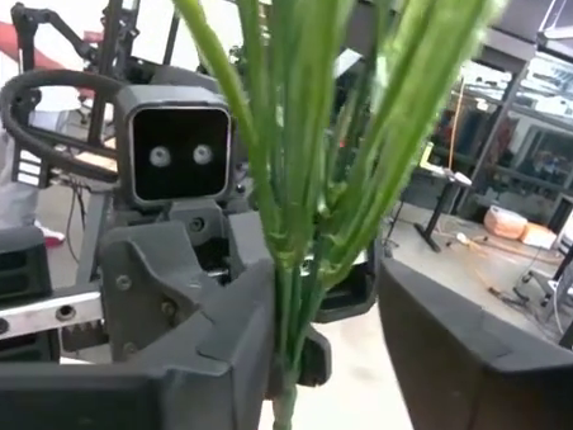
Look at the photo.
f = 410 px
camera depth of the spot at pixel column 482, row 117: 482 cm
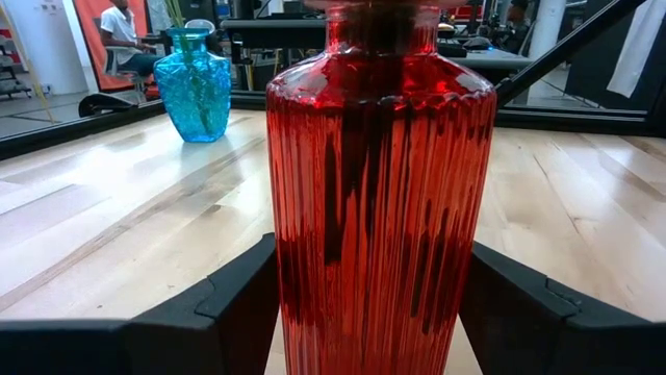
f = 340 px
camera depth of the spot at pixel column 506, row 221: 24 cm
